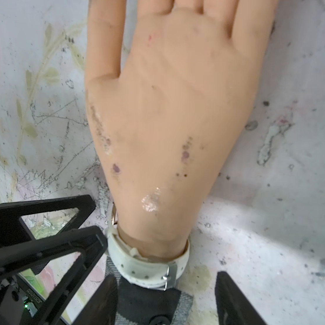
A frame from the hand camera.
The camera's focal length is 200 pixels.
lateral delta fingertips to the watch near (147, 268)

Left by 1.0cm

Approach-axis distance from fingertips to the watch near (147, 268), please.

Approx. 1.2cm

